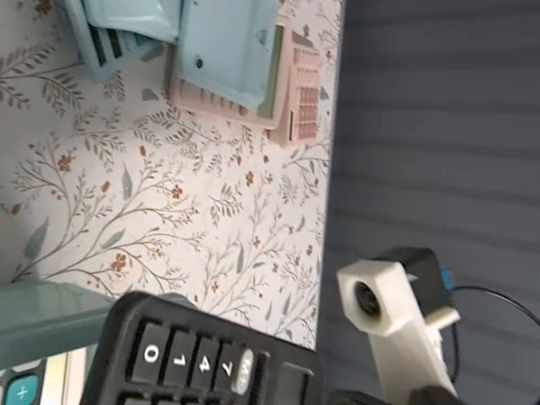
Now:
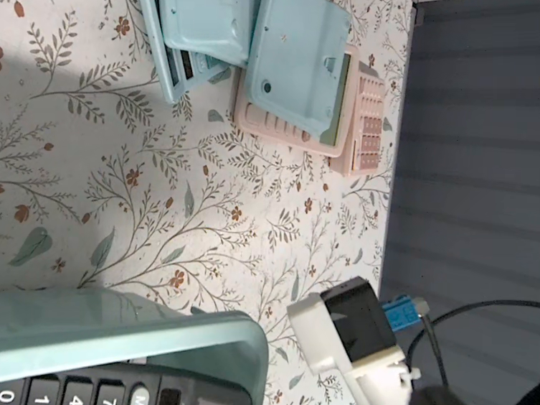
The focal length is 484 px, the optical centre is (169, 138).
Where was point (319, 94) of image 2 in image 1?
[253, 67]
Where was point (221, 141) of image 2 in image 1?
[157, 120]
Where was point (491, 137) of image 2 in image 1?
[421, 100]
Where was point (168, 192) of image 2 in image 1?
[104, 176]
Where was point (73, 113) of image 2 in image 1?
out of view
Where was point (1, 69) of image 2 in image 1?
out of view
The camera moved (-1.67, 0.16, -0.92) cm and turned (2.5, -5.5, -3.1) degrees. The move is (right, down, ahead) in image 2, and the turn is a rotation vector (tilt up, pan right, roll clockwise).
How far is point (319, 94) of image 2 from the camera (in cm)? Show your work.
In image 1: (253, 67)
Lens distortion: small
Corrected for the turn = (253, 67) rotated by (-2.5, 5.5, 3.1) degrees = (304, 93)
Shift in x = 304 - 319 = -15 px
Pixels from centre = 304 - 169 = 135 px
Depth = (focal length × move right - pixels from centre × move ahead) / shift = (484 × (-1.67) - 135 × (-0.92)) / (-15) = (-808.28 - (-124.2)) / (-15) = -684.08 / (-15) = 45.6 cm
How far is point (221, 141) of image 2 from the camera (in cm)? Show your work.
In image 1: (157, 120)
Lens distortion: small
Corrected for the turn = (157, 120) rotated by (-2.5, 5.5, 3.1) degrees = (204, 142)
Shift in x = 204 - 221 = -17 px
Pixels from centre = 204 - 169 = 35 px
Depth = (focal length × move right - pixels from centre × move ahead) / shift = (484 × (-1.67) - 35 × (-0.92)) / (-17) = (-808.28 - (-32.2)) / (-17) = -776.08 / (-17) = 45.7 cm
